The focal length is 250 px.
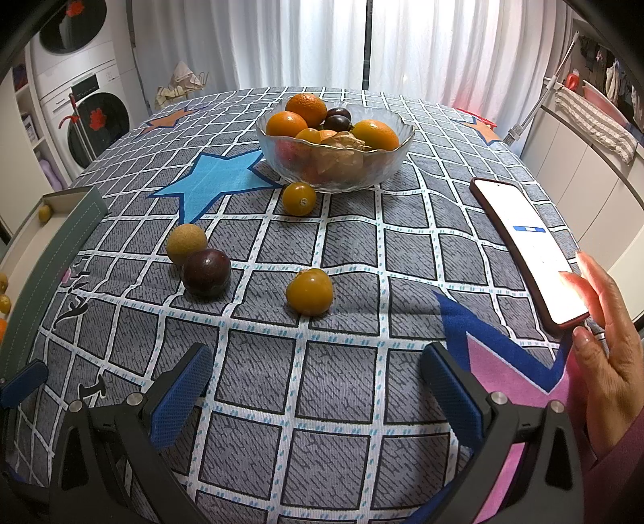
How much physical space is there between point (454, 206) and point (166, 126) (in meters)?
0.47

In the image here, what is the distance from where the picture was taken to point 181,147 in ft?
0.84

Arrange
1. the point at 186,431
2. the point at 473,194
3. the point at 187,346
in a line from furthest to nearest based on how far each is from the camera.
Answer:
1. the point at 473,194
2. the point at 187,346
3. the point at 186,431

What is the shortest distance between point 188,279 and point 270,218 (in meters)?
0.07

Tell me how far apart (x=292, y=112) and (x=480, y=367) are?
0.23 m

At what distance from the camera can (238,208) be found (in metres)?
0.17

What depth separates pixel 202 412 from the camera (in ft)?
0.31

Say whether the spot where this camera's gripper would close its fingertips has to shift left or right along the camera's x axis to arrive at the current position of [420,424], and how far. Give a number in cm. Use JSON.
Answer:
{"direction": "right", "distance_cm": 4.7}

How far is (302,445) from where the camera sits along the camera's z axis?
3.46 inches

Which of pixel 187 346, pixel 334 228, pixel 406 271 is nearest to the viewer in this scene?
pixel 187 346

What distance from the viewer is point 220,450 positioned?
0.08 meters

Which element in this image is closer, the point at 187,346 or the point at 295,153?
the point at 187,346

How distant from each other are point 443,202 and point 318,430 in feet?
0.60

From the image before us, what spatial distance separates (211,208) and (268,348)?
12.1 cm

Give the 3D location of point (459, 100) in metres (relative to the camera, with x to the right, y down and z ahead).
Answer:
(0.903, -1.093, 1.062)

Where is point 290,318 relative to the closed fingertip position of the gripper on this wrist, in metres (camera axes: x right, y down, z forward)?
(-0.013, -0.015, -0.008)

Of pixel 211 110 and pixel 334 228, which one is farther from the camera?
pixel 211 110

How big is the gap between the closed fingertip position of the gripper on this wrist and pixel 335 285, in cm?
3.3

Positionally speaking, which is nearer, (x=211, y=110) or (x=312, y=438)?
(x=312, y=438)

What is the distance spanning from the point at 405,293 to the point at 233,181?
164mm

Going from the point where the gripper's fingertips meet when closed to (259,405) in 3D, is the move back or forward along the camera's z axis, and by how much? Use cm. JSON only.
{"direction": "back", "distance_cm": 3.1}

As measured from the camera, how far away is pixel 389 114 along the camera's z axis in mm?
183

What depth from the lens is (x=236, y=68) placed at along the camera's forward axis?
1038 millimetres

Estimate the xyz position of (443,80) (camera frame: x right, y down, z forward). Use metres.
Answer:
(0.748, -1.132, 0.955)

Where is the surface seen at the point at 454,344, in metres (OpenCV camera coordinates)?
(0.072, 0.036, 0.110)

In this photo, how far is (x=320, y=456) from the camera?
8.5 cm

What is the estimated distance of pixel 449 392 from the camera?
0.08 meters
